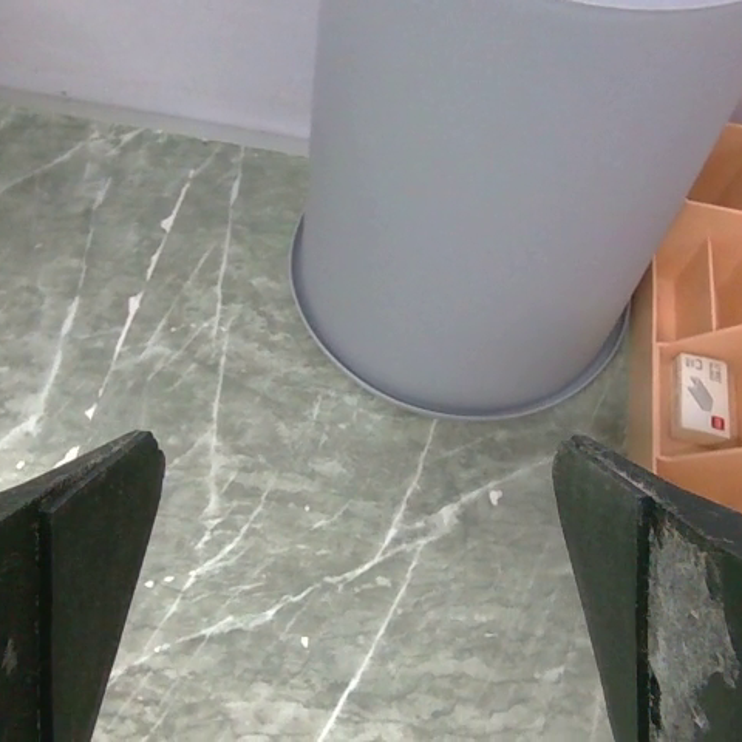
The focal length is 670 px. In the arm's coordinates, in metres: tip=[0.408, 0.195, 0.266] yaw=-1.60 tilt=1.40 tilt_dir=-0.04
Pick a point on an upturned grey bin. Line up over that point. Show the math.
Upturned grey bin: at (520, 200)
Going straight down, the gripper lands at: (341, 635)
Gap right in the image ~ 0.069 m
Gap up in the image ~ 0.149 m
Image right, in the arm's axes = (cos(yaw), sin(yaw)) = (cos(-1.60), sin(-1.60)) = (-0.029, -1.000)
Image up, in the arm's axes = (-sin(yaw), cos(yaw)) = (1.000, -0.029)
Move = gap right * image right + gap up * image up = 0.069 * (-0.029, -1.000) + 0.149 * (1.000, -0.029) = (0.147, -0.073) m
Target = tip + move = (0.408, 0.195) + (0.147, -0.073) = (0.555, 0.122) m
Distance to move = sqrt(0.147**2 + (-0.073)**2) = 0.164 m
Lined up to begin with (within 0.02 m)? 0.164 >= 0.02, so no
